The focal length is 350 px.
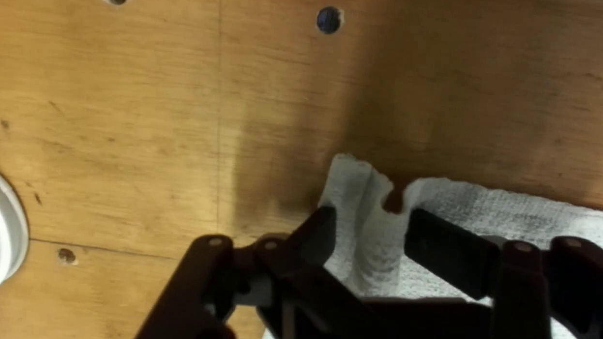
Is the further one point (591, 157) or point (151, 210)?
point (151, 210)

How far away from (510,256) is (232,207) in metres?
0.113

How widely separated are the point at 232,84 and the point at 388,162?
72mm

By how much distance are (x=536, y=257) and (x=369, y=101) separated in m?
0.079

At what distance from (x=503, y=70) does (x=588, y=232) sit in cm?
8.3

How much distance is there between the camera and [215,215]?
0.553 feet

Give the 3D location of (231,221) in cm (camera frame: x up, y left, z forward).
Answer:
(-2.5, 3.3, 16.9)

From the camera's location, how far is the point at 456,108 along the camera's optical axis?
0.139 m

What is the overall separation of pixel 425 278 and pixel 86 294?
7.07 inches

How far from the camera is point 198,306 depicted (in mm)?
90

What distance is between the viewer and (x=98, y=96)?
151 millimetres

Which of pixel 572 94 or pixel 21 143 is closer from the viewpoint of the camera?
pixel 572 94

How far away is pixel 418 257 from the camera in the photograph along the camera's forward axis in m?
0.149

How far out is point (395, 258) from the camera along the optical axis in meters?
0.155

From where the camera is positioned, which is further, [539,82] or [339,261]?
[339,261]

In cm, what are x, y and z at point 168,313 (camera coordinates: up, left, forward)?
(-3.6, 3.3, 8.8)

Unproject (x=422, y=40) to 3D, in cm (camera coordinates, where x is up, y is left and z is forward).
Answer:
(4.8, -4.5, 13.1)

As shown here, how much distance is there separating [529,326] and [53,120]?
18.7 cm

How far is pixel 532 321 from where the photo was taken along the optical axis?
0.079 metres

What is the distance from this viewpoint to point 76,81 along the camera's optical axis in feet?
0.491

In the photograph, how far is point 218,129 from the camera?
0.152 m
